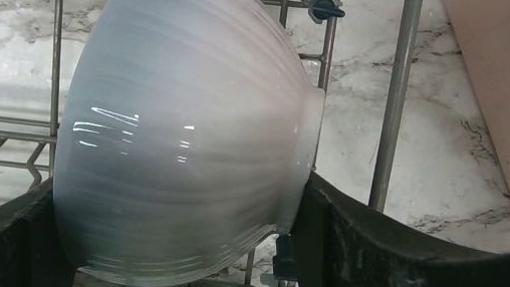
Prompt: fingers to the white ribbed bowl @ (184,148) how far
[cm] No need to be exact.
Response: 5

